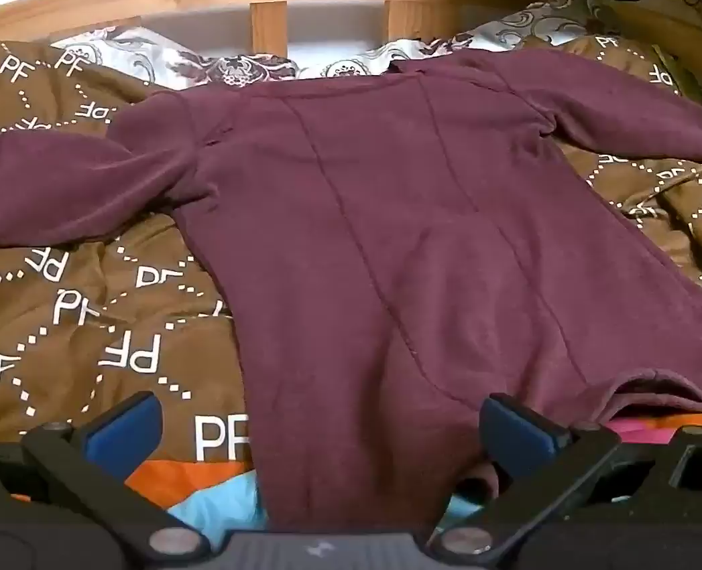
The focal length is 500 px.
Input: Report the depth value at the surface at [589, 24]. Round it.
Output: About 53 cm
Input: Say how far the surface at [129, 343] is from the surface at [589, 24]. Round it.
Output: About 64 cm
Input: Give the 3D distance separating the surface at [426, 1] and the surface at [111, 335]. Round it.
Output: About 61 cm
